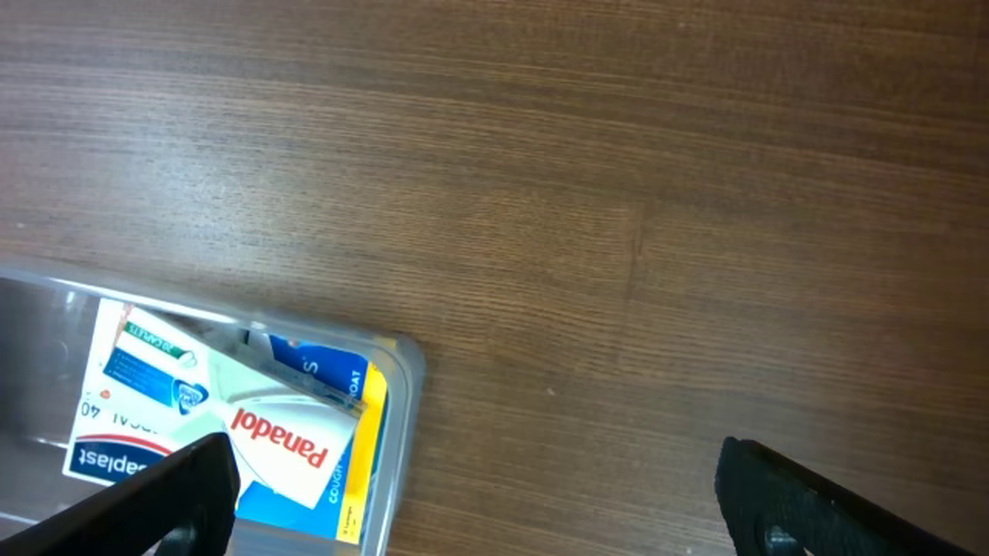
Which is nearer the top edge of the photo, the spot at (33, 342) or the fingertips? the spot at (33, 342)
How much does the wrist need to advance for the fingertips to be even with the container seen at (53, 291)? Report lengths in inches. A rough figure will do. 8 in
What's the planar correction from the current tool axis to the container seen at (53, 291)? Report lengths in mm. left: 274 mm, down: 66 mm
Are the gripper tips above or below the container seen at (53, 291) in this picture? below
